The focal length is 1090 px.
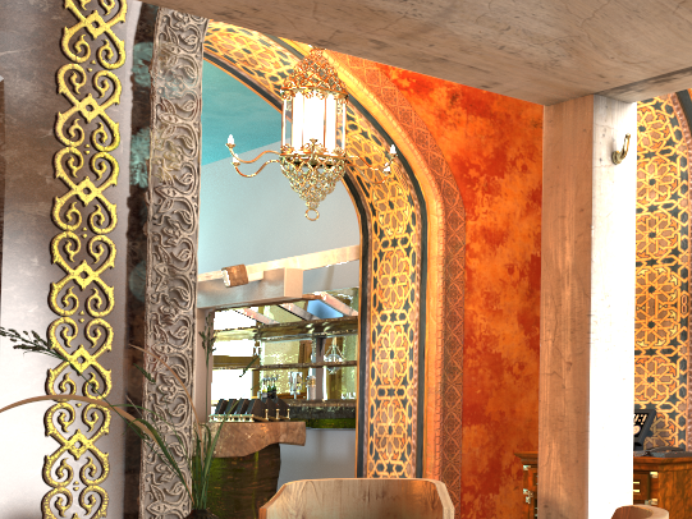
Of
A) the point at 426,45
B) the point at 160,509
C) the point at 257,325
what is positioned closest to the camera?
the point at 426,45

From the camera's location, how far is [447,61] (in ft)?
11.2

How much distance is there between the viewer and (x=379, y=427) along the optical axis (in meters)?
10.3

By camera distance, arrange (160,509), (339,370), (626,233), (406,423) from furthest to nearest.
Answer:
1. (339,370)
2. (406,423)
3. (160,509)
4. (626,233)

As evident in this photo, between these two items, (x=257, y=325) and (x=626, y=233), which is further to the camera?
(x=257, y=325)

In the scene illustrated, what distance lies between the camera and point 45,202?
4.91 metres

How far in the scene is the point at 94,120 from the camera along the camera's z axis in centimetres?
504

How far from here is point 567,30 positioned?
3.18 m

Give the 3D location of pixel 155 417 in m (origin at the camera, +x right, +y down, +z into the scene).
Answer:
(-0.75, 0.67, 4.93)

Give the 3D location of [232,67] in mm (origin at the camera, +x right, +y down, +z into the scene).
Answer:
(-932, -1621, 10141)

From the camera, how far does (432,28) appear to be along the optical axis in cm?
313

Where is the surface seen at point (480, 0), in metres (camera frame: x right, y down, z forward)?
(0.35, -0.70, 3.03)

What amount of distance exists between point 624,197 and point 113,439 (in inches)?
96.1

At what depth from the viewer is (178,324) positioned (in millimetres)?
5040

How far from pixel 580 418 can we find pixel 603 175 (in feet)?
2.70

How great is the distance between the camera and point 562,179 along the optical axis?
373 centimetres

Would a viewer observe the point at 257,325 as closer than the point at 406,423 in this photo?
No

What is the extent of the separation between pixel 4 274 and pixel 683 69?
2.81 metres

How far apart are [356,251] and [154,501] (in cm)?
616

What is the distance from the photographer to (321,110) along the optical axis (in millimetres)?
8081

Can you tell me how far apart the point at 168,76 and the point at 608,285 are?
235 cm

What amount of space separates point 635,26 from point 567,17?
196mm
